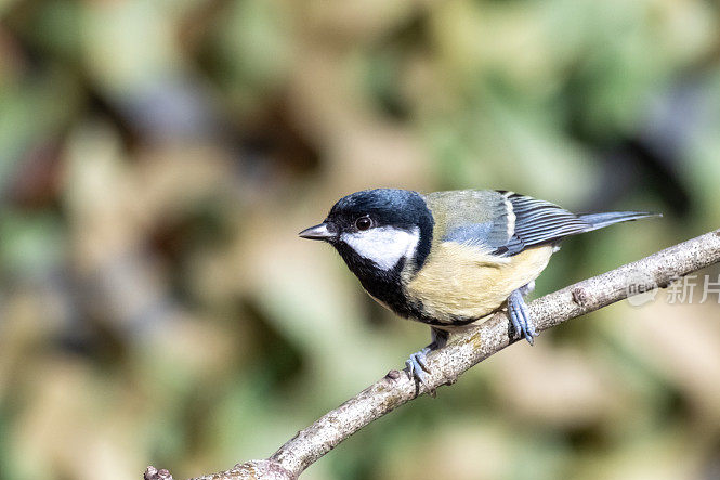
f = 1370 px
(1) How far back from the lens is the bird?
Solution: approx. 50.4 cm
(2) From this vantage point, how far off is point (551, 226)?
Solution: approx. 52.5 cm
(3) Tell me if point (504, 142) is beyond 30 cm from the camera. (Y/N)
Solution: Y
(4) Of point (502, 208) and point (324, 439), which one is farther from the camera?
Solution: point (502, 208)
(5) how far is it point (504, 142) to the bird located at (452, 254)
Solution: approx. 20.8 cm
